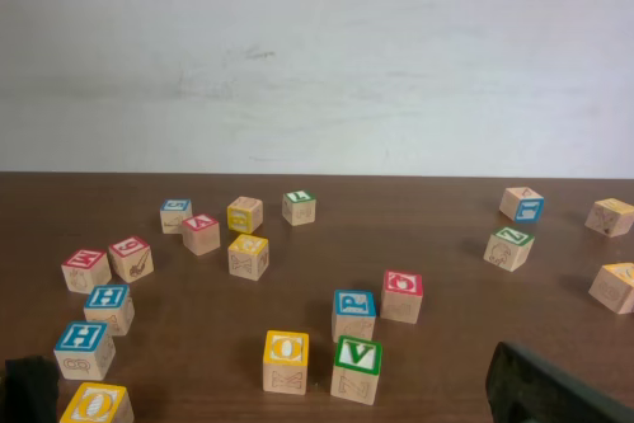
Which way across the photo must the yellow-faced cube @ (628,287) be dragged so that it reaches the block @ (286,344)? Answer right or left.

left

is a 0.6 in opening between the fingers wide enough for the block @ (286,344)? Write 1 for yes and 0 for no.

0

